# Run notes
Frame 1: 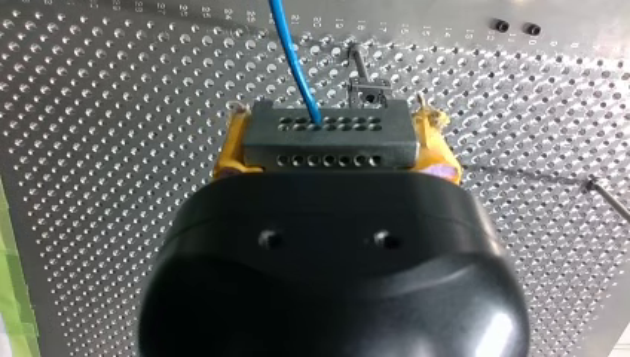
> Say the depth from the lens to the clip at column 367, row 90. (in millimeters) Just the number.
325
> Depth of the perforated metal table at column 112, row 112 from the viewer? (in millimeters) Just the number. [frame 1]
455
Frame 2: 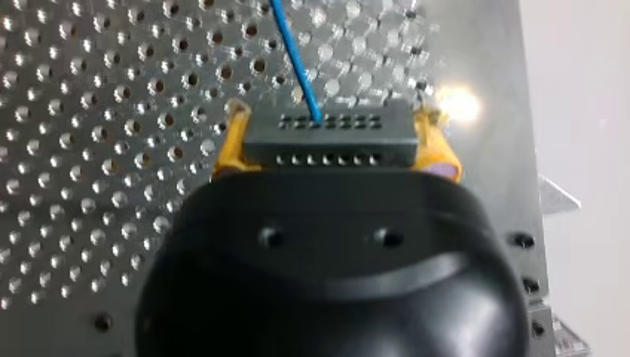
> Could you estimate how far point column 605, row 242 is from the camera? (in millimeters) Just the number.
305
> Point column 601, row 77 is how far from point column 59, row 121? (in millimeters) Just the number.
329
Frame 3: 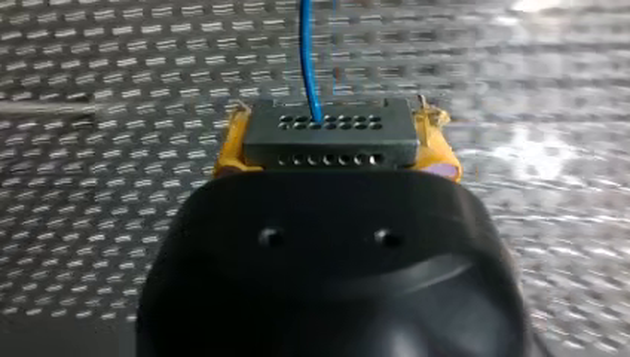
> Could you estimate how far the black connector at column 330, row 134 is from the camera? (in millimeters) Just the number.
124
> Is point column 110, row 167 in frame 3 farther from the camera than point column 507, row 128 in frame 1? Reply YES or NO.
NO
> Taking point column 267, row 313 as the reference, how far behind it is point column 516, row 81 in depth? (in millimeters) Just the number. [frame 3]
199
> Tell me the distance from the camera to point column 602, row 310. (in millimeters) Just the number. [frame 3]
281
